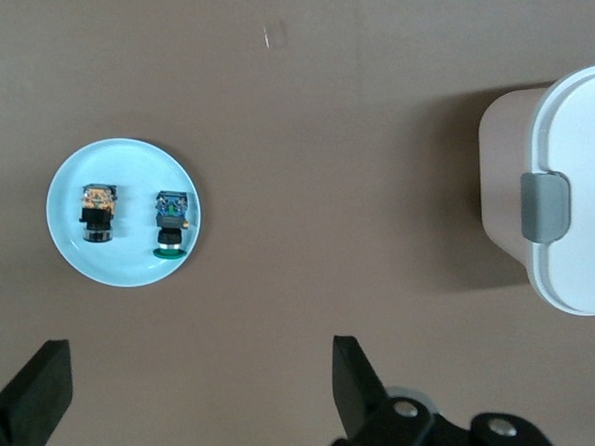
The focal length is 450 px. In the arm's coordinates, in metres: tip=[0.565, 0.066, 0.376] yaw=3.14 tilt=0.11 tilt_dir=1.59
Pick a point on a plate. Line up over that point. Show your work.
Plate: at (124, 260)
Going straight down, the gripper lands at: (223, 167)
Gap right in the picture ≈ -0.128 m
Gap up in the picture ≈ -0.115 m
Picture right, in the arm's axes = (cos(yaw), sin(yaw)) = (cos(3.14), sin(3.14)) = (-1.000, 0.002)
Picture up, in the arm's axes = (-sin(yaw), cos(yaw)) = (-0.002, -1.000)
Move = gap right × picture right + gap up × picture up = -0.128 × (-1.000, 0.002) + (-0.115) × (-0.002, -1.000) = (0.128, 0.115) m
New position = tip + move = (0.565, 0.066) + (0.128, 0.115) = (0.693, 0.181) m
Length of the move = √(0.128² + 0.115²) = 0.172 m
Lined up already (within 0.02 m)? 0.172 ≥ 0.02, so no
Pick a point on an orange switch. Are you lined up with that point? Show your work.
Orange switch: at (97, 212)
Going straight down, the gripper lands at: (223, 167)
Gap right in the picture ≈ -0.147 m
Gap up in the picture ≈ -0.044 m
Picture right, in the arm's axes = (cos(yaw), sin(yaw)) = (cos(3.14), sin(3.14)) = (-1.000, 0.002)
Picture up, in the arm's axes = (-sin(yaw), cos(yaw)) = (-0.002, -1.000)
Move = gap right × picture right + gap up × picture up = -0.147 × (-1.000, 0.002) + (-0.044) × (-0.002, -1.000) = (0.147, 0.044) m
New position = tip + move = (0.565, 0.066) + (0.147, 0.044) = (0.712, 0.110) m
Length of the move = √(0.147² + 0.044²) = 0.153 m
Lined up (within 0.02 m)? 0.153 ≥ 0.02, so no
